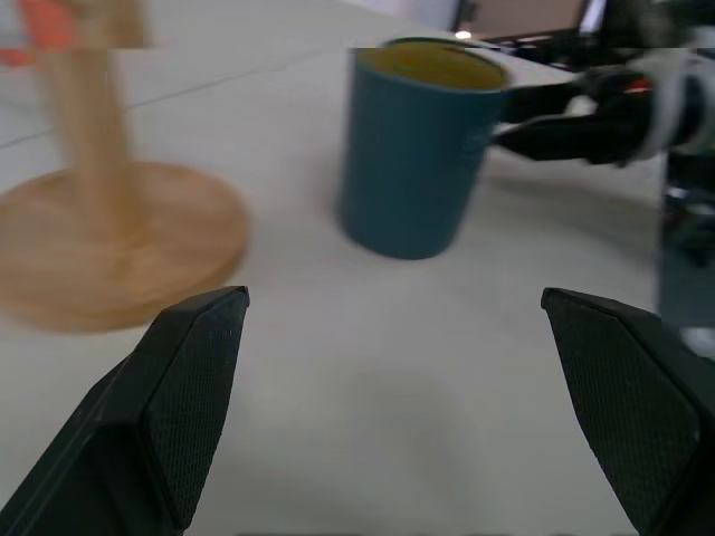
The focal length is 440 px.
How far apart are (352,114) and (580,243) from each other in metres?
0.168

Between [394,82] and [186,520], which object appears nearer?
[186,520]

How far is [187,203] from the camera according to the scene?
23.9 cm

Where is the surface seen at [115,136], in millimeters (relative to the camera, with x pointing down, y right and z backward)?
(-56, -102, -185)

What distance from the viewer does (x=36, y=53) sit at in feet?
0.521

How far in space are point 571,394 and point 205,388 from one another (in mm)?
72

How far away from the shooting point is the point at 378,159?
8.19 inches

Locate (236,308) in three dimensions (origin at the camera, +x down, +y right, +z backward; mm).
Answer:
(8, -26, -95)

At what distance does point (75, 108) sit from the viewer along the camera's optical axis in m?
0.171

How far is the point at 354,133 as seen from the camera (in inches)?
8.33

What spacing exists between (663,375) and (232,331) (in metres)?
0.076

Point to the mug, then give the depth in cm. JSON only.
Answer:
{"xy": [407, 156], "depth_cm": 20.2}

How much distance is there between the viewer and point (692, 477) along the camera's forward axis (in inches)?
2.33

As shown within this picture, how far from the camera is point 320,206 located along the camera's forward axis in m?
0.269

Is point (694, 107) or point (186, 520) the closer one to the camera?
point (186, 520)

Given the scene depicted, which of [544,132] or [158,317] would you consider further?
[544,132]

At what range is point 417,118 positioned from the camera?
190 mm
